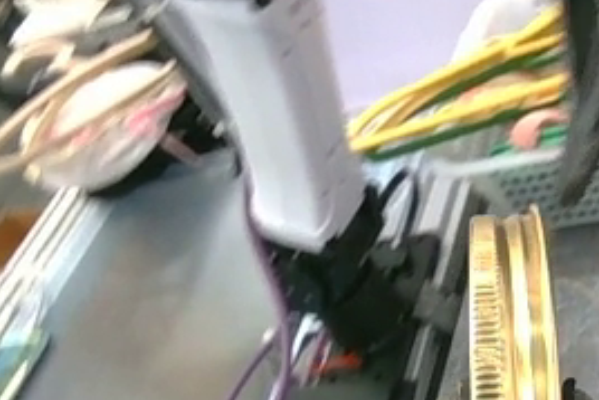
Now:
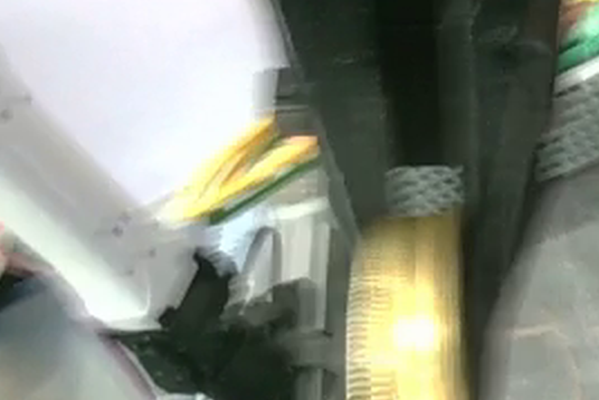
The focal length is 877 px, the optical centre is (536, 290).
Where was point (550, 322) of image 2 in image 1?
out of view
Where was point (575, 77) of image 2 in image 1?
out of view
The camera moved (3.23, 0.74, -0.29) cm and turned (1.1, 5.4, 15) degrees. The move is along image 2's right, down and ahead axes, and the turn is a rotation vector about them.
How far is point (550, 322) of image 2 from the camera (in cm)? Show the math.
Same point in image 1: out of view, so can't triangulate
Depth ≈ 59.8 cm
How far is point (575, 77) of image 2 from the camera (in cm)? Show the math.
Same point in image 1: out of view, so can't triangulate
Depth ≈ 56.8 cm
